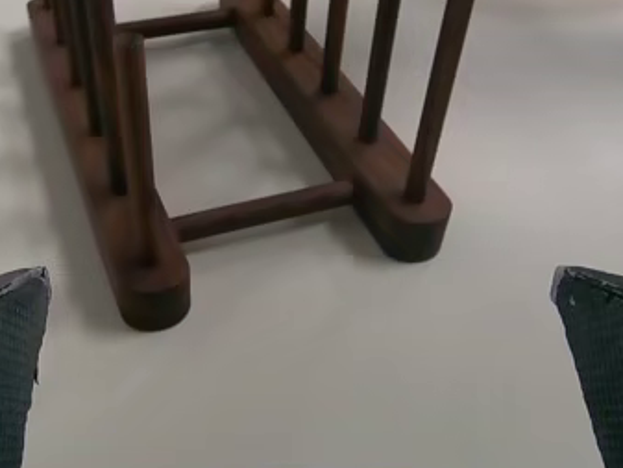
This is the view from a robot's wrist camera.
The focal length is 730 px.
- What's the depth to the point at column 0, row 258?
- 24.9 cm.
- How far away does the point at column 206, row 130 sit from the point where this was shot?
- 31.9 cm.
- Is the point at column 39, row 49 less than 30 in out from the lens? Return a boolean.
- True
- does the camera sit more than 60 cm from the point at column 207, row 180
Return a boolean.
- False
